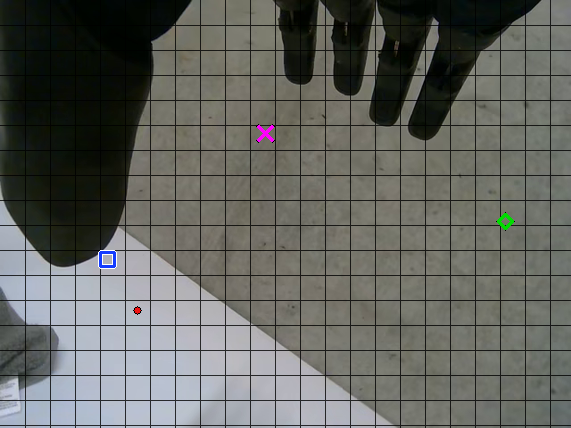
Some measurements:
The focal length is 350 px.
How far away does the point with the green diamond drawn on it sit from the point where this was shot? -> About 0.586 meters.
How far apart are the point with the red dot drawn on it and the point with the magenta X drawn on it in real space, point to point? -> About 0.400 meters.
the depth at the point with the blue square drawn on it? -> About 0.659 meters.
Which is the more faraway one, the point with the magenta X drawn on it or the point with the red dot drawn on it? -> The point with the magenta X drawn on it.
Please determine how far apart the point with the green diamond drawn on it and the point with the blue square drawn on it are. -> About 0.712 meters.
